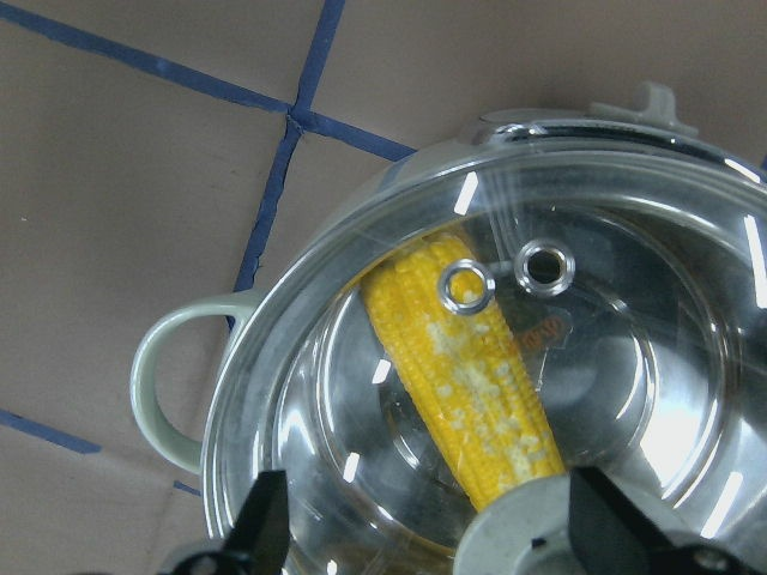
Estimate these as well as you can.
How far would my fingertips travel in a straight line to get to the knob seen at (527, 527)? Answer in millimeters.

29 millimetres

